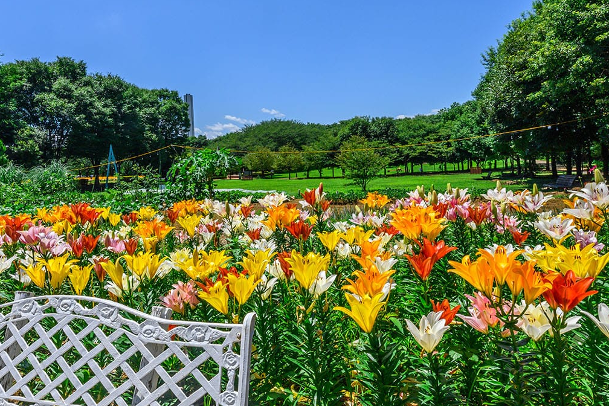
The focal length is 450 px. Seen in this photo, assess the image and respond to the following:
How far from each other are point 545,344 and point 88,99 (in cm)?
3339

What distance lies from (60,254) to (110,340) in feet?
3.86

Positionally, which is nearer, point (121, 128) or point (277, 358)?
point (277, 358)

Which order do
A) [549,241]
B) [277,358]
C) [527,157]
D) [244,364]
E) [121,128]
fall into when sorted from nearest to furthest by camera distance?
1. [244,364]
2. [277,358]
3. [549,241]
4. [527,157]
5. [121,128]

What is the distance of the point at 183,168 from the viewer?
789cm

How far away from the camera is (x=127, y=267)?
6.32ft

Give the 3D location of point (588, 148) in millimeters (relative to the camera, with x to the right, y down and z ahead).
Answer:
(12127, -2442, 21241)

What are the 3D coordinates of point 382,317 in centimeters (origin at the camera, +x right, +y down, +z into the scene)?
(28, 43, 177)

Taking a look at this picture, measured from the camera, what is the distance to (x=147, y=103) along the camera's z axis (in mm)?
37323

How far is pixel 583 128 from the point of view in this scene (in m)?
19.2

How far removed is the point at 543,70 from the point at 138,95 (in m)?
32.2

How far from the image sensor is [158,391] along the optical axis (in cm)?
132

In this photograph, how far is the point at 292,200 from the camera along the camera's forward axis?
4.27 m

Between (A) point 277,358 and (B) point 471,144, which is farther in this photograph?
(B) point 471,144

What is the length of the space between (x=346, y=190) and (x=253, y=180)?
23.9 meters

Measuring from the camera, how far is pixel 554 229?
216cm

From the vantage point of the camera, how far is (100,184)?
86.8 ft

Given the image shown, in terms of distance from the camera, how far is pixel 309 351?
1650mm

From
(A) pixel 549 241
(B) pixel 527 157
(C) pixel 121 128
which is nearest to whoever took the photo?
(A) pixel 549 241

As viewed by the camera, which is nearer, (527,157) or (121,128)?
(527,157)

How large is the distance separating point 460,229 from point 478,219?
0.20m

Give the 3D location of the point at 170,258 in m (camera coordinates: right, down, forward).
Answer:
(-0.67, 0.27, 2.17)

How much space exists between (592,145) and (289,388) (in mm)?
27051
